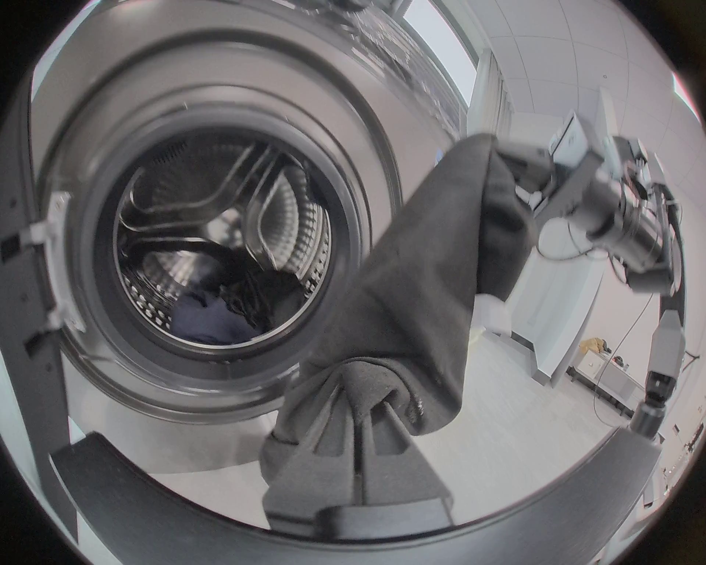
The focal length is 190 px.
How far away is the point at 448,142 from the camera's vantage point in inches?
9.62

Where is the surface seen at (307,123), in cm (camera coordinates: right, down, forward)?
(-4.2, -14.8, 14.5)

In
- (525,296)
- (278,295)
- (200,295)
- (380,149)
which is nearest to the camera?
(380,149)

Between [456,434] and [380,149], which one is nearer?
[380,149]

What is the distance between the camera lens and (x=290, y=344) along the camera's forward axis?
28.6cm

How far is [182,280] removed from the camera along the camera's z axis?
1.159 feet

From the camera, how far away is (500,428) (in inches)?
22.65

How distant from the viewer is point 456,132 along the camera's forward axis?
9.24 inches

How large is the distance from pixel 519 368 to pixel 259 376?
75.67 inches

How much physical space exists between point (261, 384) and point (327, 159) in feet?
0.975

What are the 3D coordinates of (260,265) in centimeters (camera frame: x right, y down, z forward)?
(-22.5, -3.9, 43.9)

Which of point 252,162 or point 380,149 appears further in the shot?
point 252,162

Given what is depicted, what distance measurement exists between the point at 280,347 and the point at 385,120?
343 millimetres

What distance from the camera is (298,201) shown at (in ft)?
1.567

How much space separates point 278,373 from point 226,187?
375mm

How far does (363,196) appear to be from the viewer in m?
0.217

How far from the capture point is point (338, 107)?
5.86 inches

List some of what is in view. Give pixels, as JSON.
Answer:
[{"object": "dark garment", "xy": [425, 280]}]
